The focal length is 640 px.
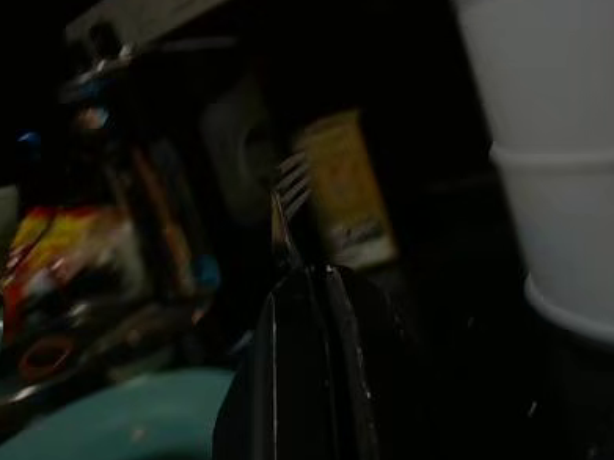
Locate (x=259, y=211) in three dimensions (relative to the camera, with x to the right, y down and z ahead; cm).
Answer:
(-4.2, -1.8, 55.4)

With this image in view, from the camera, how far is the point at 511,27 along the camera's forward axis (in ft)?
1.126

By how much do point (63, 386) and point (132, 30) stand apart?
1.592 ft

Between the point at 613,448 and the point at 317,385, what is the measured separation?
27.0cm

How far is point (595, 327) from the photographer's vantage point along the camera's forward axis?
1.214ft

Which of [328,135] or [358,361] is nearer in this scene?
[358,361]

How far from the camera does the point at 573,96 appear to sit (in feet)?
1.067

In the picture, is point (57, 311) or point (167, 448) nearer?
point (167, 448)

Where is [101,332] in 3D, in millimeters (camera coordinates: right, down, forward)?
(-202, 99, 613)

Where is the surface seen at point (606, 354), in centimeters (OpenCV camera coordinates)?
(16.5, 6.8, 36.5)

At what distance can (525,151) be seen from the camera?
0.370 m

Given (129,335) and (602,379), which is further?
(129,335)

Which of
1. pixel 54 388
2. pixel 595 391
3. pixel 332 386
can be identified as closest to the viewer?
pixel 332 386

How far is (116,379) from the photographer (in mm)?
531

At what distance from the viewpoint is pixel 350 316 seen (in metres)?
0.084

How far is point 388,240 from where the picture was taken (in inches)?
23.82

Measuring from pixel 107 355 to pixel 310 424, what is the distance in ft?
1.726

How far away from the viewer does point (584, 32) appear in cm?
30.8

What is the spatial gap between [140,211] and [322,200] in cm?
16.8

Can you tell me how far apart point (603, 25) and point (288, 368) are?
286mm

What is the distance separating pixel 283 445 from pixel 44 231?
32.48 inches

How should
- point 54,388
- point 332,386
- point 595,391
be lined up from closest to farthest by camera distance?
point 332,386 < point 595,391 < point 54,388

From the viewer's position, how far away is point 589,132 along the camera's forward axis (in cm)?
32.5
